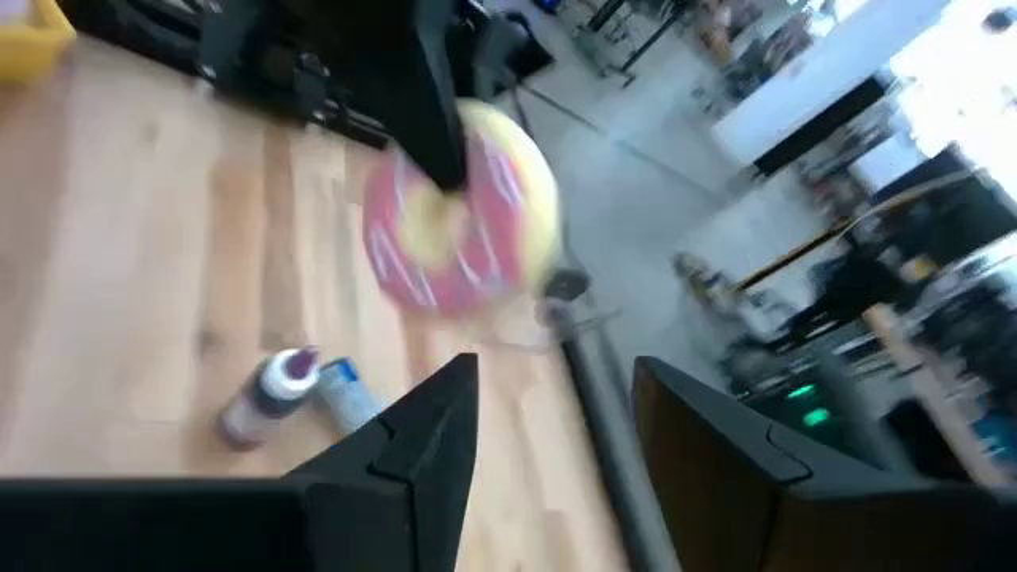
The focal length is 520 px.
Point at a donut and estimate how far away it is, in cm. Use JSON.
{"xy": [461, 247], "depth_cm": 18.8}
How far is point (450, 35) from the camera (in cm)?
21.7
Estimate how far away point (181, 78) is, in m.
0.490
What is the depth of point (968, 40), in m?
4.441
